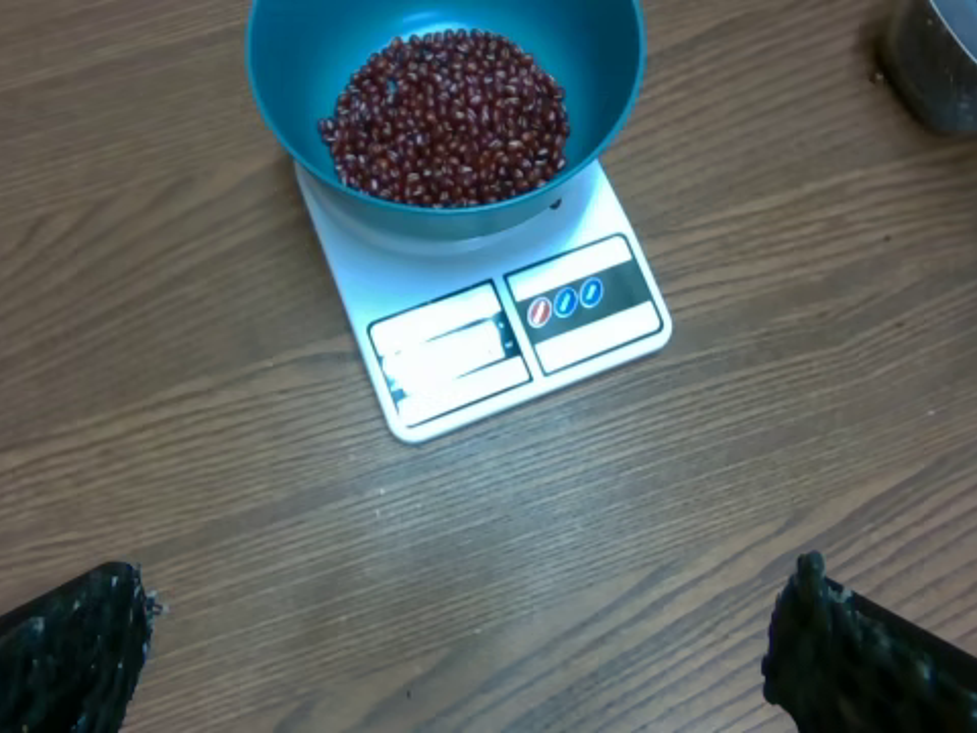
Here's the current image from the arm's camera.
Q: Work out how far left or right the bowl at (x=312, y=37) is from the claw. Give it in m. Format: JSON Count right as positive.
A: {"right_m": -0.075}
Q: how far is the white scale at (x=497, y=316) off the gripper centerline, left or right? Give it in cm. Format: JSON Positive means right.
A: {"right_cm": 1.3}
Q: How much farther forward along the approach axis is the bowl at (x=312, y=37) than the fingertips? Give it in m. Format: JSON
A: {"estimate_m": 0.276}
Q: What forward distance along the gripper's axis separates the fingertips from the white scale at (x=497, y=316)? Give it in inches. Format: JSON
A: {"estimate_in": 9.3}
